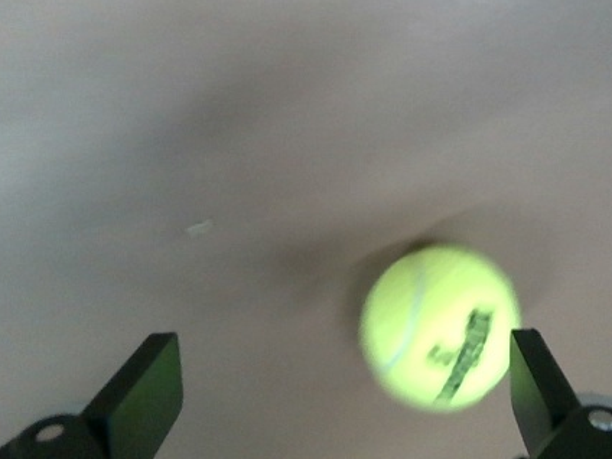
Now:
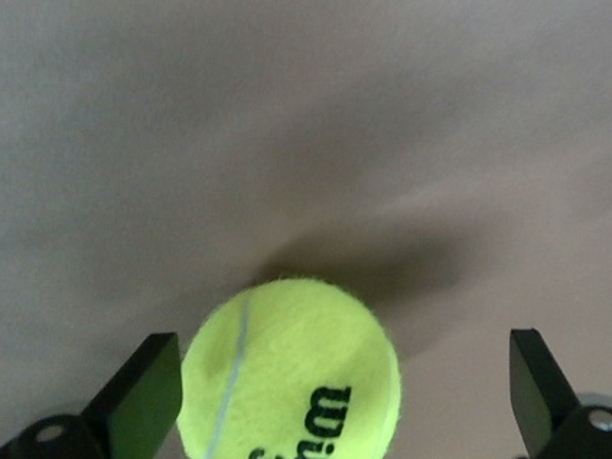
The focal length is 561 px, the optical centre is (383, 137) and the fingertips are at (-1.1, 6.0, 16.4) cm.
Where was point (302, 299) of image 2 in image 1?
[451, 258]
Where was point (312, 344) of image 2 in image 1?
[464, 284]
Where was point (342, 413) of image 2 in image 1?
[487, 328]
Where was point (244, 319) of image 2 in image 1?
[415, 270]
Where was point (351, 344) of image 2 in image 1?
[487, 286]
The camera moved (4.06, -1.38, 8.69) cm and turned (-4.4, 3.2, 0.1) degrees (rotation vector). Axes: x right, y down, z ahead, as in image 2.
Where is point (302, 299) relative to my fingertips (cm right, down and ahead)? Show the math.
In image 1: (451, 258)
Lens distortion: small
With the camera's turn undone = (451, 258) rotated by (4.4, -3.2, -0.1) degrees = (419, 213)
Disparity in x = 419 - 302 = 117 px
Pixels from centre = 419 - 383 = 36 px
Depth = (focal length × move right - pixels from centre × move ahead) / disparity = (561 × 4.06 - 36 × 8.69) / 117 = (2277.66 - 312.84) / 117 = 1964.82 / 117 = 16.8 cm
Right of the camera = (x - centre x) × depth / focal length = (302 - 383) × 16.8 / 561 = -2.4 cm
Down from the camera = (y - centre y) × depth / focal length = (299 - 137) × 16.8 / 561 = 4.9 cm
From the fingertips = (right, down, depth) - fingertips = (-2.4, 4.9, 16.8) - (-1.1, 6.0, 16.4) = (-1.3, -1.1, 0.4) cm
Between the fingers? maybe
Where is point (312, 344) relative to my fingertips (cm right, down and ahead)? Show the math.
In image 1: (464, 284)
Lens distortion: small
With the camera's turn undone = (464, 284) rotated by (4.4, -3.2, -0.1) degrees = (431, 238)
Disparity in x = 431 - 312 = 119 px
Pixels from centre = 431 - 383 = 48 px
Depth = (focal length × move right - pixels from centre × move ahead) / disparity = (561 × 4.06 - 48 × 8.69) / 119 = (2277.66 - 417.12) / 119 = 1860.54 / 119 = 15.6 cm
Right of the camera = (x - centre x) × depth / focal length = (312 - 383) × 15.6 / 561 = -2.0 cm
Down from the camera = (y - centre y) × depth / focal length = (344 - 137) × 15.6 / 561 = 5.8 cm
From the fingertips = (right, down, depth) - fingertips = (-2.0, 5.8, 15.6) - (-1.1, 6.0, 16.4) = (-0.9, -0.2, -0.8) cm
Between the fingers? yes
